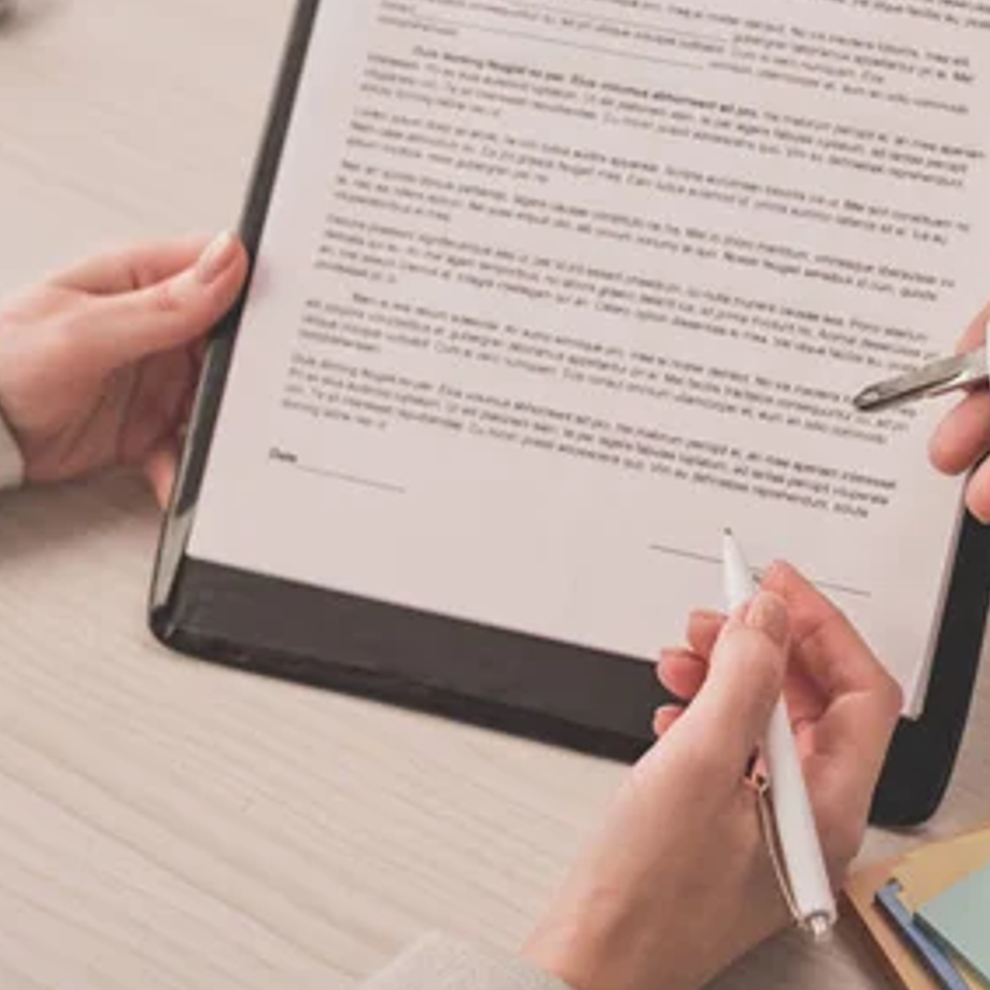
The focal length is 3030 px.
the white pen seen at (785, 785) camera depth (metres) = 0.74
